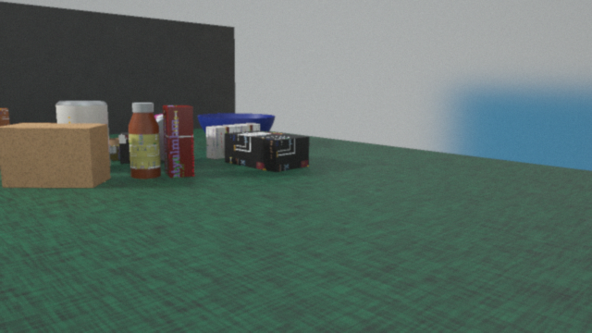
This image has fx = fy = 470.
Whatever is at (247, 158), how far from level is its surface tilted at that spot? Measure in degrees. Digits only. 90
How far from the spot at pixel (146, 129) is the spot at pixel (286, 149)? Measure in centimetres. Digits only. 22.1
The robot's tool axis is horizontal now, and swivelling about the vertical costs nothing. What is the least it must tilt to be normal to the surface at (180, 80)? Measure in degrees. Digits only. 0
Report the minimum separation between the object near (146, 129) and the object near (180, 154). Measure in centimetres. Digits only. 0.8
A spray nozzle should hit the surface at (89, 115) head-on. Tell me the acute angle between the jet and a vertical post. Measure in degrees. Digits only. 90
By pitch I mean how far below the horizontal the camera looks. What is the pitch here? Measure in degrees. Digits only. 10
